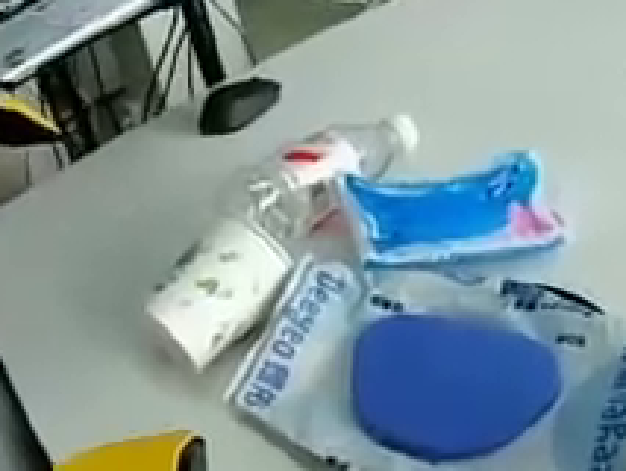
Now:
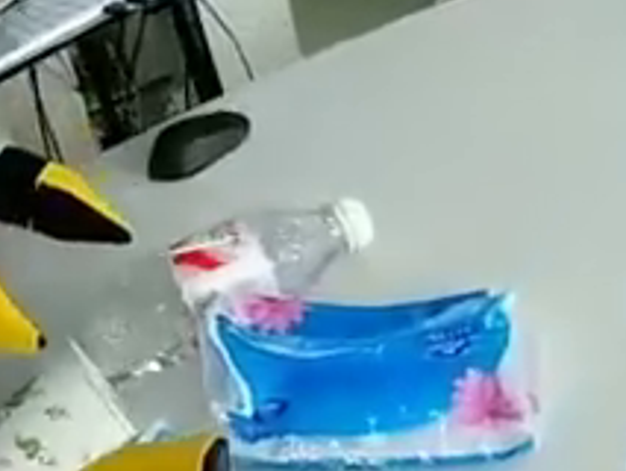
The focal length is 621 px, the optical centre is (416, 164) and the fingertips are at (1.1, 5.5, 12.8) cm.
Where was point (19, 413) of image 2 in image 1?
[193, 265]
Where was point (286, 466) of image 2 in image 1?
[408, 264]
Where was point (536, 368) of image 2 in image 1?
[556, 201]
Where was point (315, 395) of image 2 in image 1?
[417, 223]
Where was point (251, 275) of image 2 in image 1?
[343, 165]
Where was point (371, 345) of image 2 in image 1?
[451, 186]
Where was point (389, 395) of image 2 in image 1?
[466, 219]
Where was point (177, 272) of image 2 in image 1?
[290, 165]
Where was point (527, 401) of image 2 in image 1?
[554, 219]
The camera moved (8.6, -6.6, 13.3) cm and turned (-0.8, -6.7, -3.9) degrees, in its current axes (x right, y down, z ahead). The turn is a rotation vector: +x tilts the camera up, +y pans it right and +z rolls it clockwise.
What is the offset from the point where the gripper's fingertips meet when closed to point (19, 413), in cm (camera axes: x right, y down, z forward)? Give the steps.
In image 1: (193, 265)
Lens distortion: too large to triangulate
Estimated depth ≈ 21.8 cm
Right of the camera ≈ -17.7 cm
Down from the camera ≈ 11.1 cm
From the fingertips = (right, down, depth) - fingertips = (-17.7, 11.1, 21.8) - (1.1, 5.5, 12.8) = (-18.8, 5.6, 9.0) cm
If I closed now, would that point be between the fingertips? no
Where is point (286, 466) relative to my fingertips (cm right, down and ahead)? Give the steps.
In image 1: (408, 264)
Lens distortion: too large to triangulate
Estimated depth ≈ 22.2 cm
Right of the camera ≈ -5.2 cm
Down from the camera ≈ 12.0 cm
From the fingertips = (right, down, depth) - fingertips = (-5.2, 12.0, 22.2) - (1.1, 5.5, 12.8) = (-6.3, 6.5, 9.4) cm
If I closed now, would that point be between the fingertips? no
